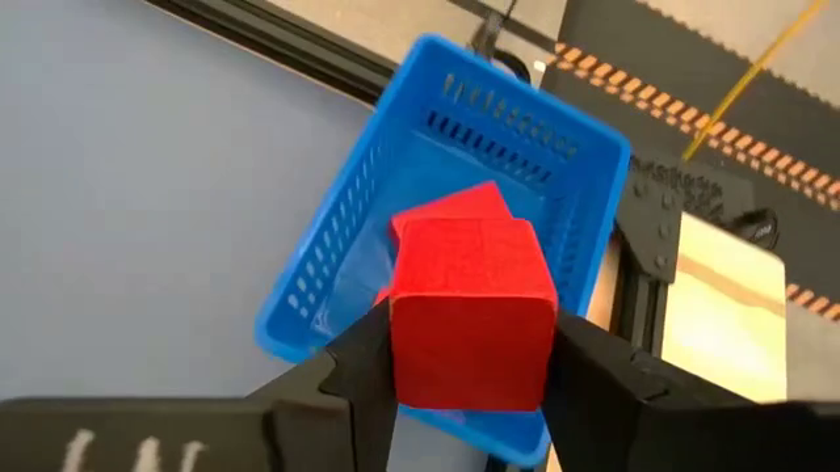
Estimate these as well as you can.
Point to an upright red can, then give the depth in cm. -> I can't see the upright red can here.
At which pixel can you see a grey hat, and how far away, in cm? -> I'd need a view that shows the grey hat, and this one doesn't.
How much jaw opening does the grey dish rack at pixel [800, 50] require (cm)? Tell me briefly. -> I'd need a view that shows the grey dish rack, and this one doesn't.
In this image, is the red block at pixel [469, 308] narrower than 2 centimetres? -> nope
